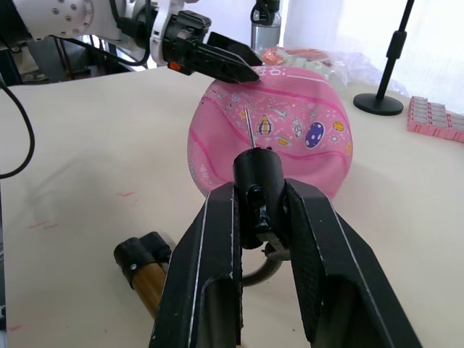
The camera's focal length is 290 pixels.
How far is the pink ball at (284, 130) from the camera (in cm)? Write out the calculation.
Real size ≈ 15.5 cm
Endpoints: (189, 129), (350, 132)
Apparent size = sqrt((350 - 189)^2 + (132 - 129)^2) = 161 px
Depth = focal length * real size / apparent size = 290 * 15.5 / 161 = 27.9 cm
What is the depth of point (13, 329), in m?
0.223
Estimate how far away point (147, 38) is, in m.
0.289
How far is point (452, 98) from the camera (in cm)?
57.7
